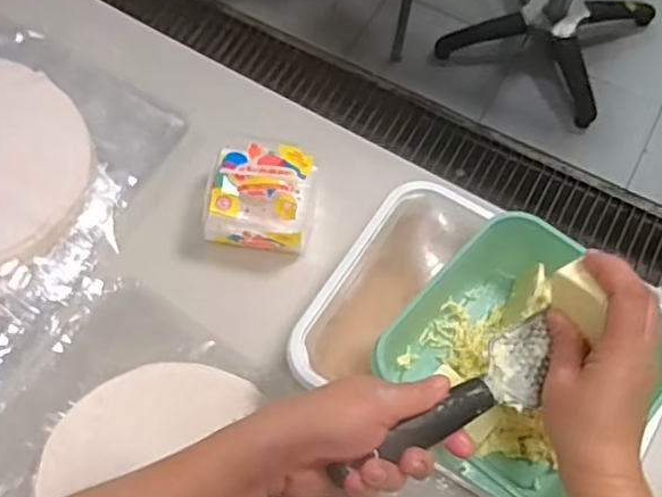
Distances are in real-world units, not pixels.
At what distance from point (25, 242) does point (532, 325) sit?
481mm

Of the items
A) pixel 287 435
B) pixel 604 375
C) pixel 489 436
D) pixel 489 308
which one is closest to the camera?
pixel 287 435

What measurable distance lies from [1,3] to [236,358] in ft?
1.783

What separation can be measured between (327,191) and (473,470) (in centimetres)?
38.0

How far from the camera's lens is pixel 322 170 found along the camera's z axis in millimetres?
767

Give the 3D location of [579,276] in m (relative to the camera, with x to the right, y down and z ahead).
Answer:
(0.162, 0.022, 0.437)

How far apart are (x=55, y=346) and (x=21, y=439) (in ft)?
0.319

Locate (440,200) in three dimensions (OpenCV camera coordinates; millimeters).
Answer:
(107, -41, 660)

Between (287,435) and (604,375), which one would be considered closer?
(287,435)

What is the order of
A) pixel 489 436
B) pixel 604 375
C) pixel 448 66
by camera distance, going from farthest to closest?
pixel 448 66 → pixel 489 436 → pixel 604 375

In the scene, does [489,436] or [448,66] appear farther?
[448,66]

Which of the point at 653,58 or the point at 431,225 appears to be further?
the point at 653,58

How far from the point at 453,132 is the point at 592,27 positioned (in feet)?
1.833

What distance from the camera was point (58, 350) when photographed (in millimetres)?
650

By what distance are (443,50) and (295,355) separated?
63.46 inches

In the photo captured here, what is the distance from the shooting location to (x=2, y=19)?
0.834 meters

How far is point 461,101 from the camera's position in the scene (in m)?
1.975

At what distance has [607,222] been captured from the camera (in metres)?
1.794

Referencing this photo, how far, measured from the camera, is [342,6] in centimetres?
211.8

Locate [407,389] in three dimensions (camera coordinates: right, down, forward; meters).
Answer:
(0.047, 0.087, 0.393)

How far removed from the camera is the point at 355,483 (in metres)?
0.366

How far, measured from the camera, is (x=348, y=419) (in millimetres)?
370

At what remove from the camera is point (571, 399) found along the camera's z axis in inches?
15.85
